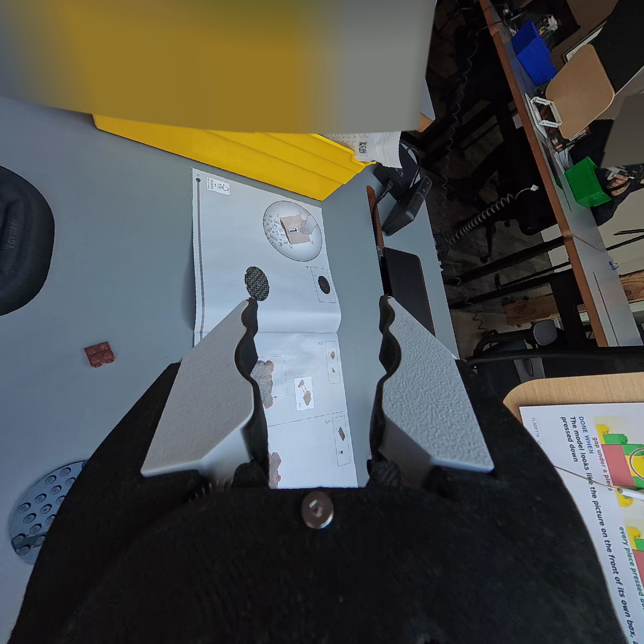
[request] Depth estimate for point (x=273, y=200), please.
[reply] 36 cm
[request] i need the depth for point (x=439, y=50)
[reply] 276 cm
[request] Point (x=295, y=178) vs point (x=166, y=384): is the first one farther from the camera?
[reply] Yes
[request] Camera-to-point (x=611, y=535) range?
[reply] 25 cm
